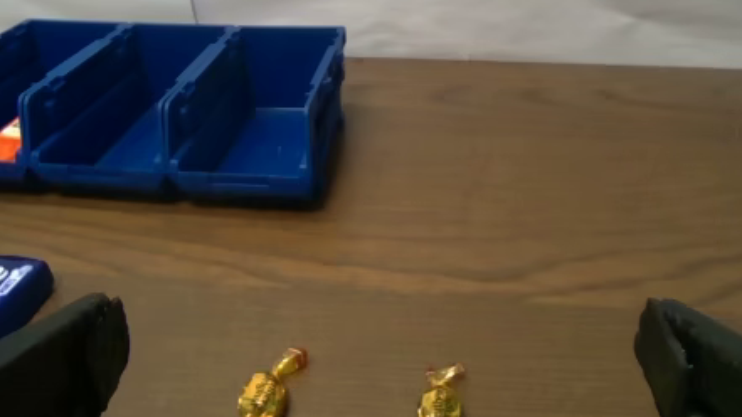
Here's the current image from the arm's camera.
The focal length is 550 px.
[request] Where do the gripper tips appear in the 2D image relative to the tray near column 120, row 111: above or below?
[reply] below
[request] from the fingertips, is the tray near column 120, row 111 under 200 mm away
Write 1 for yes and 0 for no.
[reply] 0
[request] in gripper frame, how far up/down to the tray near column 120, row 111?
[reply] 126 mm down
